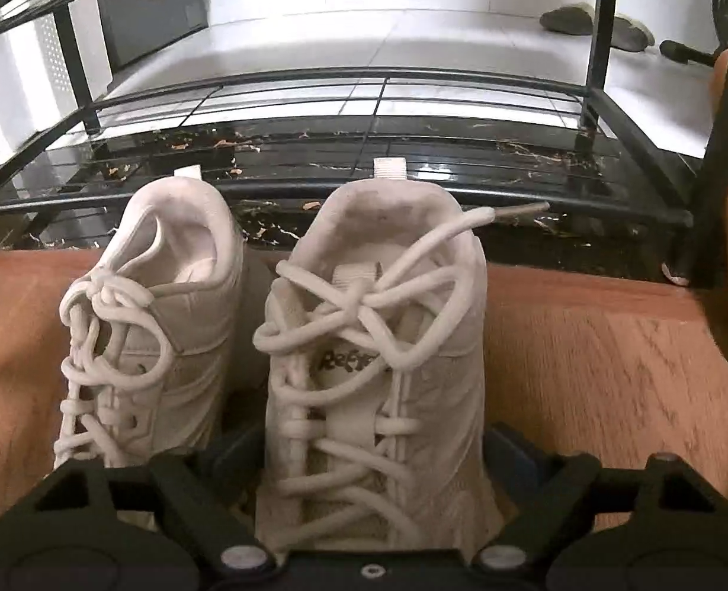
Give the depth of the point at (67, 40) relative to the camera.
It's 47.7 cm away.
What's the range from the camera to the point at (1, 360)?
Close to 25.7 cm.
Of the point at (188, 577) and the point at (502, 148), which is a longer way from the camera?
It's the point at (502, 148).
Camera-to-point at (394, 16) range?
Estimated at 115.6 cm.
